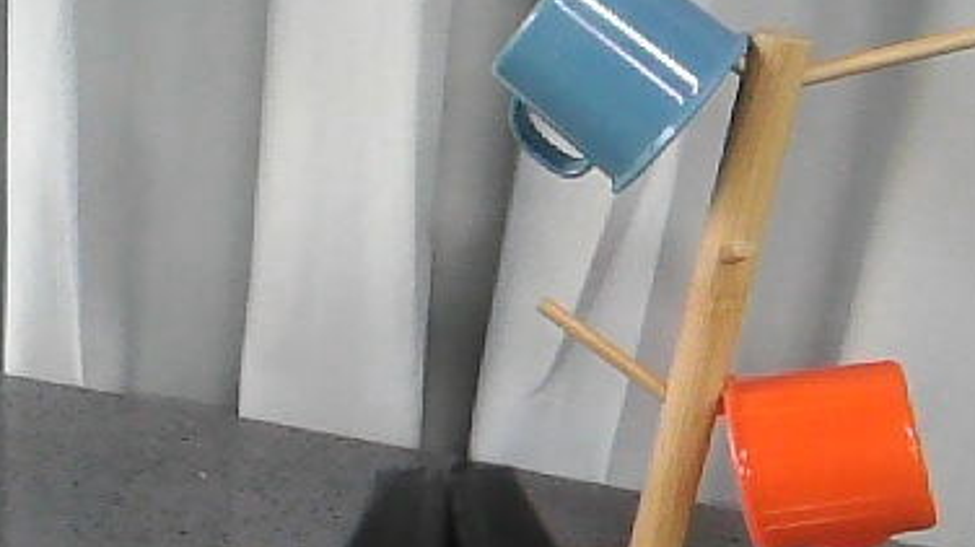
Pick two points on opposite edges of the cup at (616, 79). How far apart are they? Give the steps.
True size ≈ 6.6 cm
Endpoints: (529, 14), (681, 127)
Apparent size = √((681 − 529)² + (127 − 14)²) = 189 px
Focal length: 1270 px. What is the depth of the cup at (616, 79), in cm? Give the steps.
Distance from the camera = focal length × true size ÷ apparent size = 1270 × 6.6 ÷ 189 = 44.3 cm
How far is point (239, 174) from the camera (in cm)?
70.5
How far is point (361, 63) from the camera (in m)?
0.616
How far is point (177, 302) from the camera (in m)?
0.732
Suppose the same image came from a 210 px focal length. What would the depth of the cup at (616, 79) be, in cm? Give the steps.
Distance from the camera = focal length × true size ÷ apparent size = 210 × 6.6 ÷ 189 = 7.3 cm
